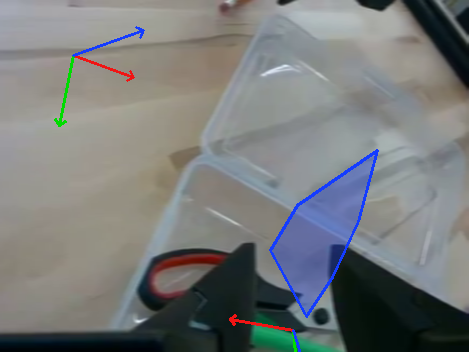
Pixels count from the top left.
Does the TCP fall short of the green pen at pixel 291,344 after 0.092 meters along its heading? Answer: No.
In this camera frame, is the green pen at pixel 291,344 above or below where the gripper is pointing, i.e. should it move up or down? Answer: Down.
